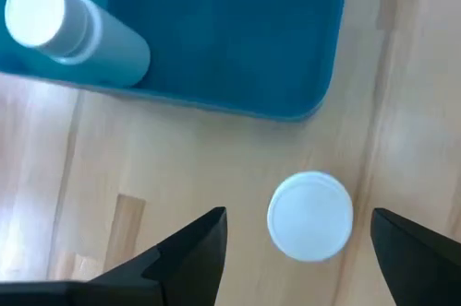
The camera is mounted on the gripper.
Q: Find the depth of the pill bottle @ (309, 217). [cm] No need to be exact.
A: 13 centimeters.
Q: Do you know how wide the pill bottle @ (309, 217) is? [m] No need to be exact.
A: 0.04 meters.
